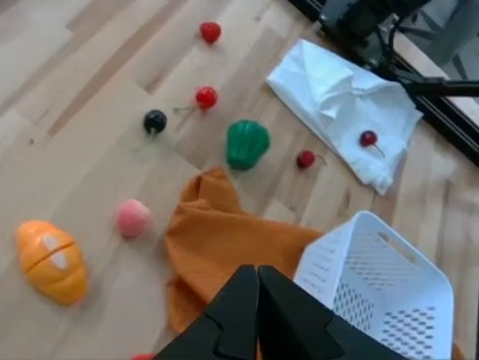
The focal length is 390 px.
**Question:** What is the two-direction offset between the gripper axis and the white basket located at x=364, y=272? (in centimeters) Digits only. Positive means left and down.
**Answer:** [-14.7, 15.7]

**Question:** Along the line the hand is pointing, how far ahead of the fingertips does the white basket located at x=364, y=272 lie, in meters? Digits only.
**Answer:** 0.304

